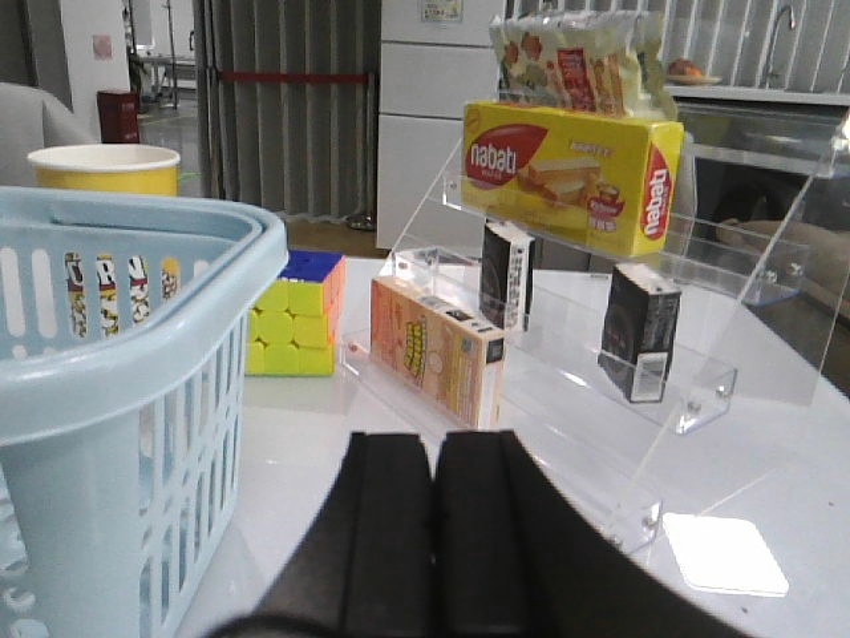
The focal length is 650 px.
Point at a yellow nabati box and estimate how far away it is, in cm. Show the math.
Location: (586, 178)
Endpoints: (562, 236), (575, 111)
Apparent span = √((575 - 562)² + (236 - 111)²) = 126 px
Actual span ≈ 9.2 cm
Depth = focal length × actual span / apparent span = 650 × 9.2 / 126 = 47.5 cm
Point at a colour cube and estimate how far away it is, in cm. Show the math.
Location: (294, 322)
Endpoints: (290, 375), (300, 250)
Apparent span = √((300 - 290)² + (375 - 250)²) = 125 px
Actual span ≈ 11.7 cm
Depth = focal length × actual span / apparent span = 650 × 11.7 / 125 = 60.8 cm
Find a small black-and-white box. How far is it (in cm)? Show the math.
Location: (639, 331)
Endpoints: (628, 398), (649, 267)
Apparent span = √((649 - 628)² + (398 - 267)²) = 133 px
Actual span ≈ 8.4 cm
Depth = focal length × actual span / apparent span = 650 × 8.4 / 133 = 41.1 cm
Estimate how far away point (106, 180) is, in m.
0.524
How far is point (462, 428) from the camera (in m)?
0.505
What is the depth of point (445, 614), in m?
0.076
